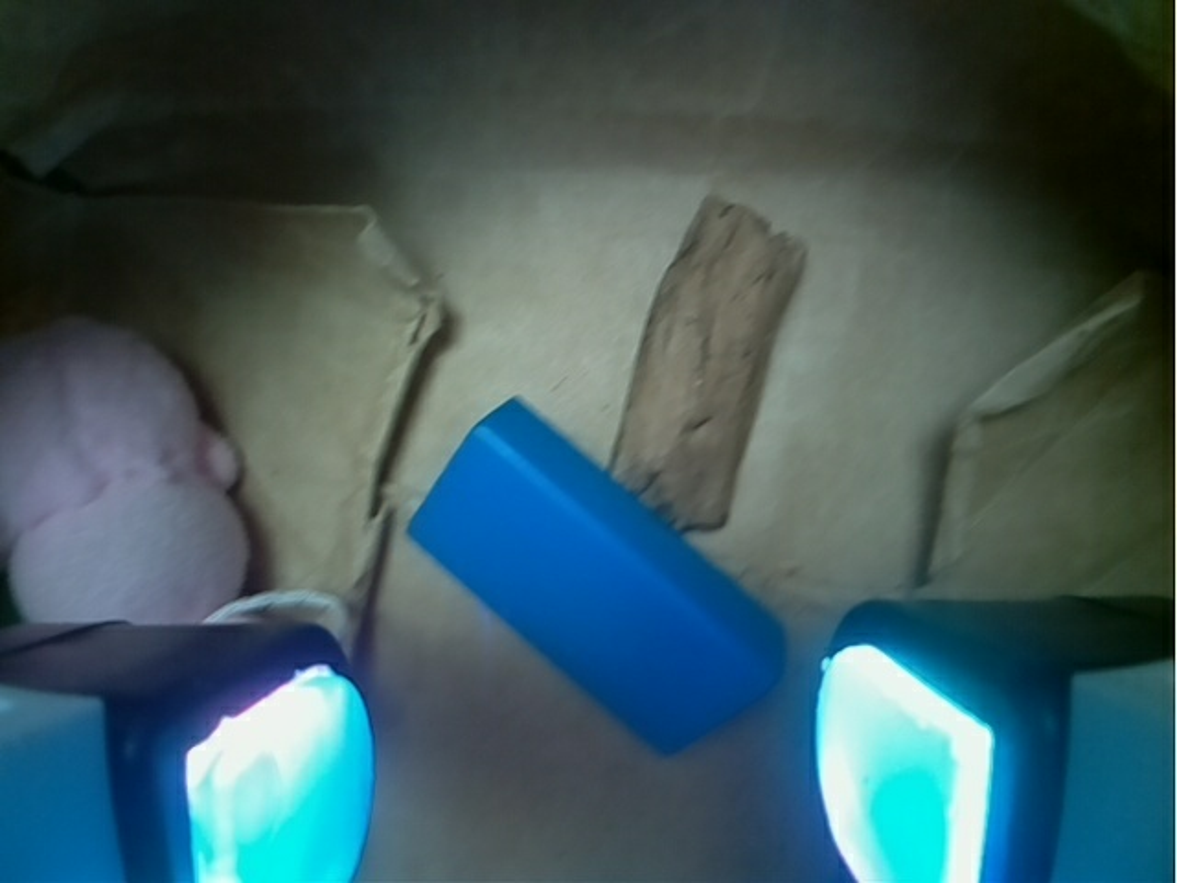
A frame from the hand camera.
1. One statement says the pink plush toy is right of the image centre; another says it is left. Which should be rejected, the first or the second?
The first
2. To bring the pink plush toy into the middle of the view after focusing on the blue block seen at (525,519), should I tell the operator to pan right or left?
Left
